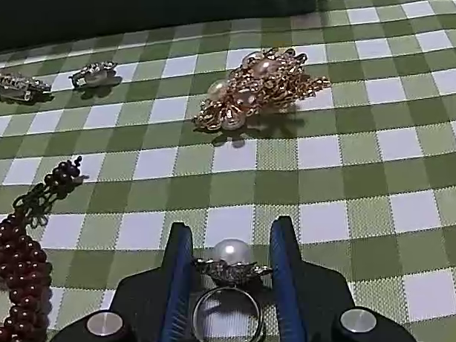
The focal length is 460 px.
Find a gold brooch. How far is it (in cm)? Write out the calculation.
Position in the image: (272, 79)
Endpoints: (197, 114), (304, 63)
Span in the image = √((304 − 197)² + (114 − 63)²) = 119 px
True span ≈ 4.9 cm
Distance = focal length × true span ÷ span in the image = 460 × 4.9 ÷ 119 = 18.9 cm
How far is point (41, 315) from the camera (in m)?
0.119
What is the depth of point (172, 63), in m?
0.206
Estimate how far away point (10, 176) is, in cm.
16.9
